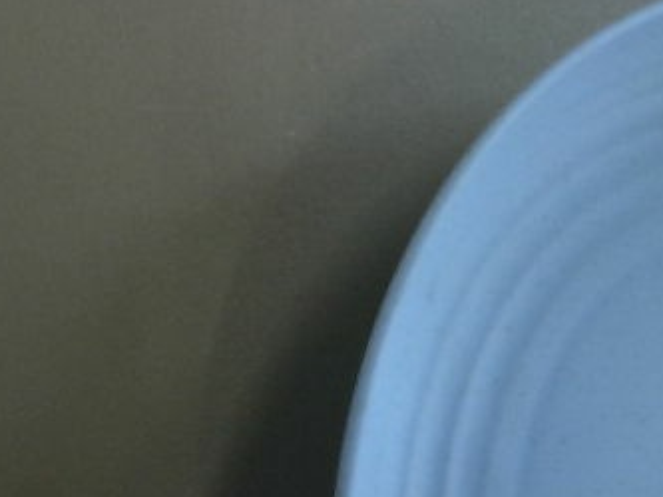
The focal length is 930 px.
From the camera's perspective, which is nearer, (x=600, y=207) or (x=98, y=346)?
(x=98, y=346)

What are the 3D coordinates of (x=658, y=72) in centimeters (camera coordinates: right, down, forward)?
(6.2, -3.3, 17.6)

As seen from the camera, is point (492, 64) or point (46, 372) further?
point (492, 64)

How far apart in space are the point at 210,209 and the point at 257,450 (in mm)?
43

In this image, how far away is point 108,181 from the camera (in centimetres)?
16.1

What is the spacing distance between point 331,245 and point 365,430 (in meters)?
0.040

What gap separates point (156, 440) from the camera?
0.158m

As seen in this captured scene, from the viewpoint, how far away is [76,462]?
0.502 ft

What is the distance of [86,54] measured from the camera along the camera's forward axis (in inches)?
6.43

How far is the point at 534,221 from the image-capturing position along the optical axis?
6.67 inches

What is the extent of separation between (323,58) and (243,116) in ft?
0.067

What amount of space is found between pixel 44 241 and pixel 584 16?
12.3 cm

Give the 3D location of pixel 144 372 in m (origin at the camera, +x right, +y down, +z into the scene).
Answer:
(-0.032, 0.021, 0.159)

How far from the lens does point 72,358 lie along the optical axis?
155 millimetres

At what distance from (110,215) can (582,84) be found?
8.6cm

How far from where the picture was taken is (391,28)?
18.4cm

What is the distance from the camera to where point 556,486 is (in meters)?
0.177

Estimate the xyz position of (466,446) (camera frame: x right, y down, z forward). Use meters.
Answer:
(0.024, 0.035, 0.166)

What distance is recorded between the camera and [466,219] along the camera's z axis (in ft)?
0.507

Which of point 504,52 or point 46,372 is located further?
point 504,52
